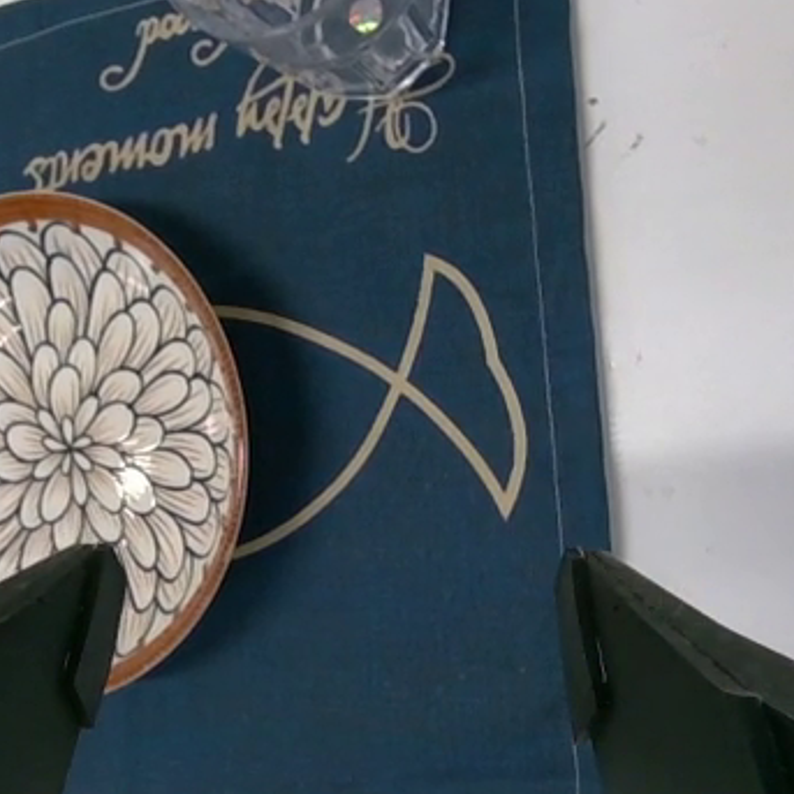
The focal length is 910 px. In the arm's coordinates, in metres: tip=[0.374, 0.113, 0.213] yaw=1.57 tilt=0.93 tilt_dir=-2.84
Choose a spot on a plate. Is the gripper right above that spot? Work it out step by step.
Plate: pixel (42, 390)
Going straight down, the gripper lands at: (553, 505)
Error right in the image ≈ -0.220 m
Error up in the image ≈ 0.045 m
Image right, in the arm's axes = (cos(yaw), sin(yaw)) = (cos(1.57), sin(1.57)) = (0.001, 1.000)
Image up, in the arm's axes = (-sin(yaw), cos(yaw)) = (-1.000, 0.001)
Move = error right * image right + error up * image up = -0.220 * (0.001, 1.000) + 0.045 * (-1.000, 0.001) = (-0.045, -0.220) m
Target = tip + move = (0.374, 0.113) + (-0.045, -0.220) = (0.329, -0.107) m
Length of the move = sqrt((-0.045)^2 + (-0.220)^2) = 0.225 m
Lined up (within 0.02 m)? 0.225 >= 0.02, so no
